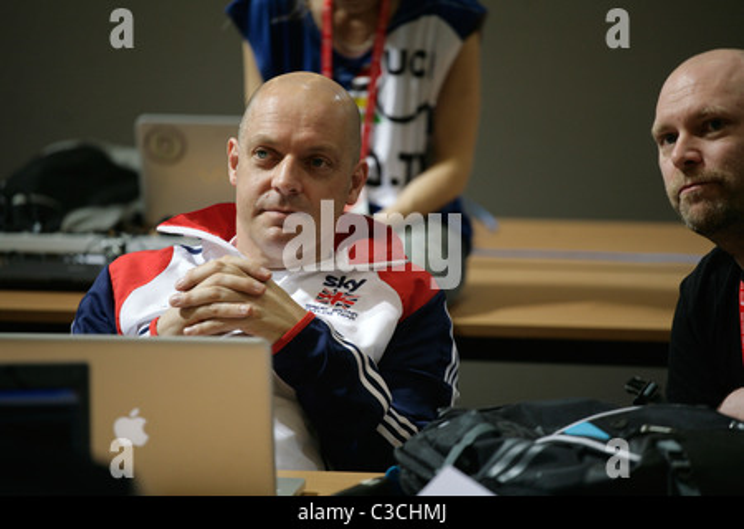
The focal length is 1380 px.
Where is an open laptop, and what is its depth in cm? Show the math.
Pixel: (182, 162)
Endpoints: (154, 225), (204, 116)
Size in pixels = sqrt((204 - 154)^2 + (225 - 116)^2) = 120 px
Physical size ≈ 29.4 cm
Depth = focal length * physical size / size in pixels = 1380 * 29.4 / 120 = 338.1 cm
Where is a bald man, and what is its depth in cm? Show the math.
Pixel: (308, 308)
Endpoints: (228, 142), (394, 463)
Size in pixels = sqrt((394 - 228)^2 + (463 - 142)^2) = 361 px
Physical size ≈ 60.3 cm
Depth = focal length * physical size / size in pixels = 1380 * 60.3 / 361 = 230.5 cm
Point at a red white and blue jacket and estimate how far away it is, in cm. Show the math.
Pixel: (324, 356)
Endpoints: (113, 263), (453, 399)
Size in pixels = sqrt((453 - 113)^2 + (399 - 263)^2) = 366 px
Physical size ≈ 60.8 cm
Depth = focal length * physical size / size in pixels = 1380 * 60.8 / 366 = 229.2 cm
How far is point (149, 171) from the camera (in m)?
3.44
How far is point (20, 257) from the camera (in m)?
3.35
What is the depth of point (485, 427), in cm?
188.3
